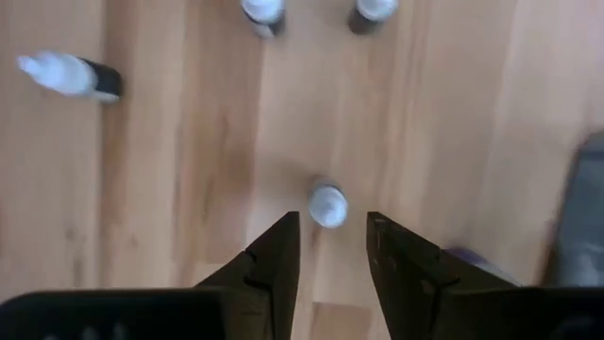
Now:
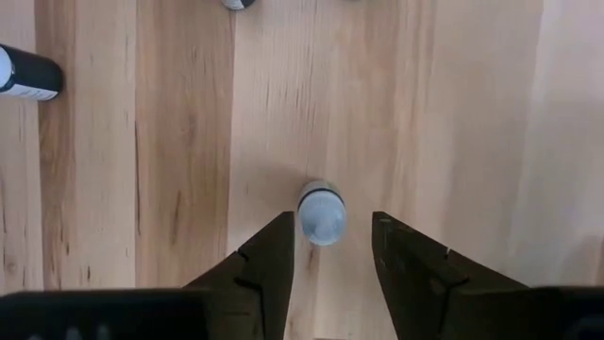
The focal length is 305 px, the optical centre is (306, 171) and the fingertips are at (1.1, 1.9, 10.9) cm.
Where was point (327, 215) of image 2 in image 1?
[331, 205]
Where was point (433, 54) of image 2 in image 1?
[421, 84]
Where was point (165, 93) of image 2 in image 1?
[204, 100]
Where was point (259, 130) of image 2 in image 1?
[278, 133]
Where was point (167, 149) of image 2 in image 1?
[202, 147]
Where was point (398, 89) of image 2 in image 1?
[392, 108]
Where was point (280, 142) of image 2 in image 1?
[295, 144]
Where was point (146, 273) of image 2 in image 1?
[181, 244]
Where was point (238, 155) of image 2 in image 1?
[261, 152]
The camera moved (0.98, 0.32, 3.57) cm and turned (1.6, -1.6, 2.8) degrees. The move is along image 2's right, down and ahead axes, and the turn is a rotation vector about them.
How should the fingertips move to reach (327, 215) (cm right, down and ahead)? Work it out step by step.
In image 1: (331, 205)
Lens distortion: small
Corrected for the turn = (331, 205) rotated by (-1.6, 1.6, -2.8) degrees = (342, 212)
Parallax in x = 342 - 327 = 15 px
Pixels from centre = 342 - 306 = 36 px
Depth = (focal length * move right - pixels from centre * move ahead) / parallax = (305 * 0.98 - 36 * 3.57) / 15 = (298.9 - 128.52) / 15 = 170.38 / 15 = 11.4 cm
Right of the camera = (x - centre x) * depth / focal length = (327 - 306) * 11.4 / 305 = 0.8 cm
Down from the camera = (y - centre y) * depth / focal length = (215 - 171) * 11.4 / 305 = 1.6 cm
From the fingertips = (right, down, depth) - fingertips = (0.8, 1.6, 11.4) - (1.1, 1.9, 10.9) = (-0.3, -0.3, 0.5) cm
Would the fingertips close on that exact spot? yes
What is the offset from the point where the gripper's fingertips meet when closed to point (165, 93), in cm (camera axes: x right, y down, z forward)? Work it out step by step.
In image 1: (204, 100)
Lens distortion: small
Corrected for the turn = (204, 100) rotated by (-1.6, 1.6, -2.8) degrees = (211, 114)
Parallax in x = 211 - 165 = 46 px
Pixels from centre = 211 - 306 = -95 px
Depth = (focal length * move right - pixels from centre * move ahead) / parallax = (305 * 0.98 - (-95) * 3.57) / 46 = (298.9 - (-339.15)) / 46 = 638.05 / 46 = 13.9 cm
Right of the camera = (x - centre x) * depth / focal length = (165 - 306) * 13.9 / 305 = -6.4 cm
Down from the camera = (y - centre y) * depth / focal length = (93 - 171) * 13.9 / 305 = -3.6 cm
From the fingertips = (right, down, depth) - fingertips = (-6.4, -3.6, 13.9) - (1.1, 1.9, 10.9) = (-7.5, -5.5, 3.0) cm
Would the fingertips close on that exact spot? no
